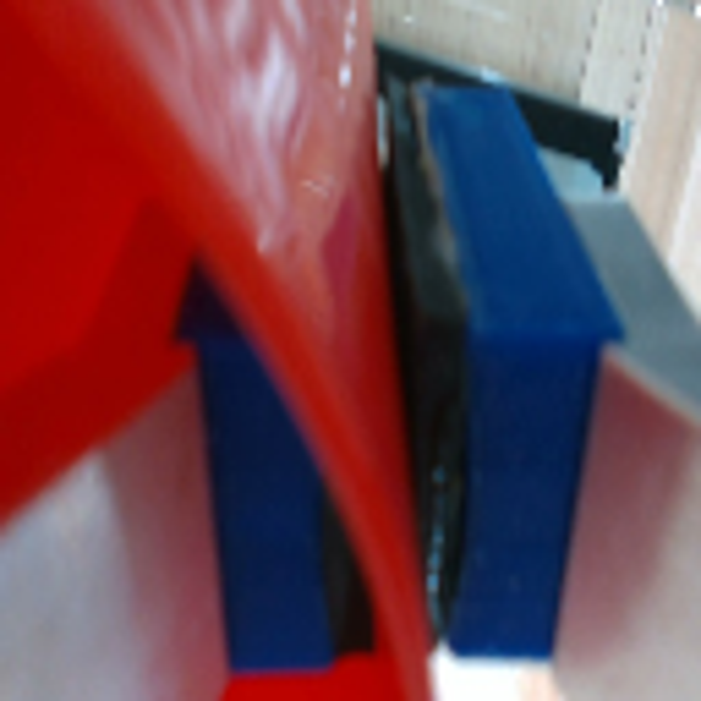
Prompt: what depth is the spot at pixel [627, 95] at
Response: 35.7 centimeters

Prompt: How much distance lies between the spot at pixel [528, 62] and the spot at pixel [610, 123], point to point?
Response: 5.0 centimeters

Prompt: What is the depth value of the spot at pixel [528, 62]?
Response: 35.3 centimeters

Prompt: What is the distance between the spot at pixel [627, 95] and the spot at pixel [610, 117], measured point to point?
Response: 1.2 centimeters

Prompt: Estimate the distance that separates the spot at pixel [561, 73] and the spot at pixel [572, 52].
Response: 0.9 centimeters

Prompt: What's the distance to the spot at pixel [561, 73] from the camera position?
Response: 35.3 centimeters

